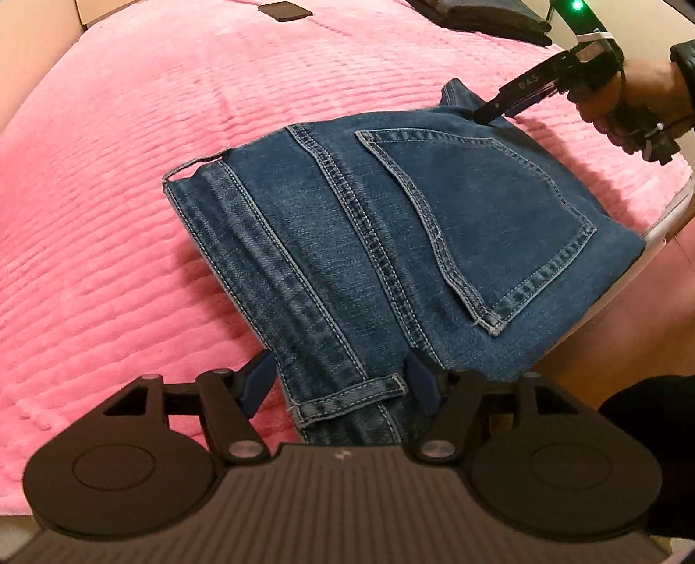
Tell me the distance from the viewpoint to the point at [523, 432]. A rough figure will do.
=> 6 centimeters
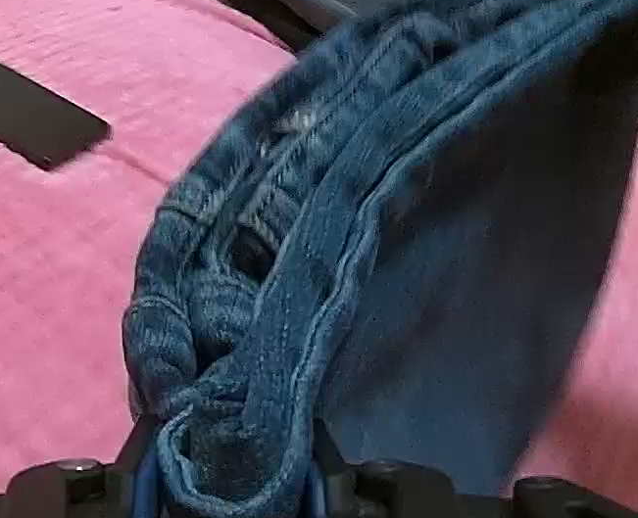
Tell me the distance from the viewpoint to the point at [330, 473]. A rough figure will do.
=> 12 centimeters
